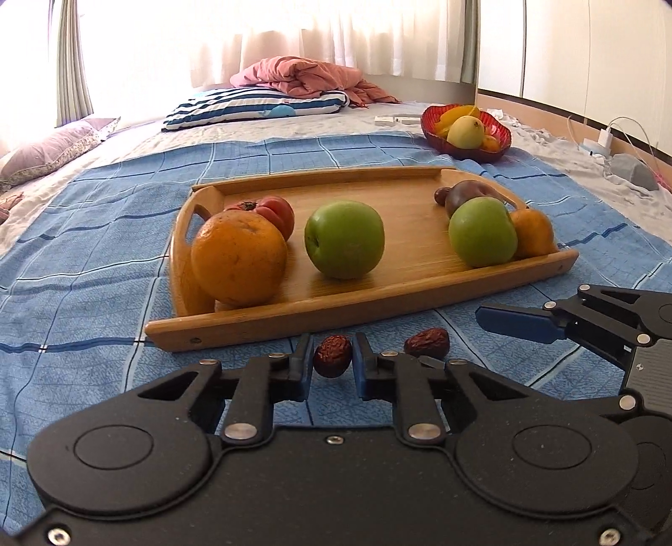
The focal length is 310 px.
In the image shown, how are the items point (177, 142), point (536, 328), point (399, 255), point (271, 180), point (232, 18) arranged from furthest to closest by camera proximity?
1. point (232, 18)
2. point (177, 142)
3. point (271, 180)
4. point (399, 255)
5. point (536, 328)

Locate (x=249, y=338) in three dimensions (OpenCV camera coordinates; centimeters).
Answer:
(-5.3, 4.6, 18.8)

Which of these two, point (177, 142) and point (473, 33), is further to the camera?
point (473, 33)

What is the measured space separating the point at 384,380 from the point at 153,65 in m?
1.76

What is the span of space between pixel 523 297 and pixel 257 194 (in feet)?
1.03

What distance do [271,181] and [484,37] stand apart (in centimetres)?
171.2

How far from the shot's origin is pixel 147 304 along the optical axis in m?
0.21

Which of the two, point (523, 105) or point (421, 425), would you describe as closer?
point (421, 425)

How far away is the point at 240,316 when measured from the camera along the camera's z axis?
0.587ft

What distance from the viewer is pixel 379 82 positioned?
1.52m

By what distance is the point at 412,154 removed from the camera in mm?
541

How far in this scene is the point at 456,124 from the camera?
56.7cm

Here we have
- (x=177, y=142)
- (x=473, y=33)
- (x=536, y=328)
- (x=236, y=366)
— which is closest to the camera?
(x=536, y=328)

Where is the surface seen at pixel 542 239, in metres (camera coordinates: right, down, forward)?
(0.183, -0.023, 0.232)

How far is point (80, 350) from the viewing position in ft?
0.55

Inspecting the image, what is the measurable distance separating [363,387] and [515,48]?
1716mm

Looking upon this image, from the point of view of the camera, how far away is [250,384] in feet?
0.26

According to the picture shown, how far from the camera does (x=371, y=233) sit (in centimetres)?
21.6

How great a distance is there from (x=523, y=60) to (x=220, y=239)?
162.9 cm

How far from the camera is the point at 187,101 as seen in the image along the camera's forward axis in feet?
3.40

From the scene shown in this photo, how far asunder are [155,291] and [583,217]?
1.821ft

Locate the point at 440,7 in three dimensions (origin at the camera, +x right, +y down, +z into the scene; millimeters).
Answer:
(623, -1520, 1303)

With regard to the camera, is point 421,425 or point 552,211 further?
point 552,211
